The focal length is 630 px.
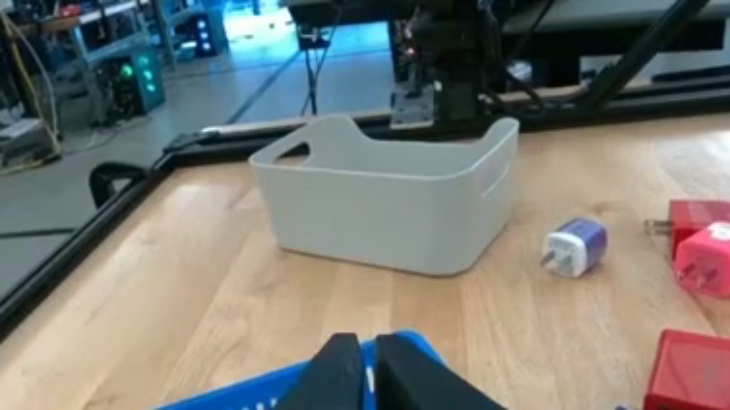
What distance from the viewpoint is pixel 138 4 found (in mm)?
4495

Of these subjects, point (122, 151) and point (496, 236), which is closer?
point (496, 236)

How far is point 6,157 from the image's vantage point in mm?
4045

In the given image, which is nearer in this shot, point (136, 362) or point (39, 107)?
point (136, 362)

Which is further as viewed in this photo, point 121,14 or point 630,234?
point 121,14

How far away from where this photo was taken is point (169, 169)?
2.595 feet

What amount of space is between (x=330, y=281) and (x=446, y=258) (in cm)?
9.2

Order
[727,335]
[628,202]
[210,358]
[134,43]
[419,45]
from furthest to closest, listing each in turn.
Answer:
[134,43], [419,45], [628,202], [210,358], [727,335]

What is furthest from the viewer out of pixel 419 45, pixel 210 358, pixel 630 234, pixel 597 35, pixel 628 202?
pixel 597 35

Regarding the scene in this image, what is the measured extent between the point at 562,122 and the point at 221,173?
40.5 cm

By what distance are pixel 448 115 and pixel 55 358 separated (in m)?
0.499

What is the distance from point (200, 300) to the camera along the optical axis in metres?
0.483

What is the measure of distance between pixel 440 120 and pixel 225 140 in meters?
0.290

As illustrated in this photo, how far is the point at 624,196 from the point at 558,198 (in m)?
0.053

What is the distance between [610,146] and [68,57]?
14.800ft

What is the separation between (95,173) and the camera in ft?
2.467

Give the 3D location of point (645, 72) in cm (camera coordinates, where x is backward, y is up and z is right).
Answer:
(-86.8, 17.1, 36.3)

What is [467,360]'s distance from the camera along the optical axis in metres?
0.380

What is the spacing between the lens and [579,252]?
43.9 cm

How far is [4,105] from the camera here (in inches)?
161.71

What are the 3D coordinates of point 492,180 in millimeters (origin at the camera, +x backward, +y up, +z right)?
(-480, 17, 93)

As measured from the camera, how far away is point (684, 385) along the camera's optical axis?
30.3 centimetres

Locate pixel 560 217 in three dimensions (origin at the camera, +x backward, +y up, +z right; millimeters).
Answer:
(-537, -11, 160)
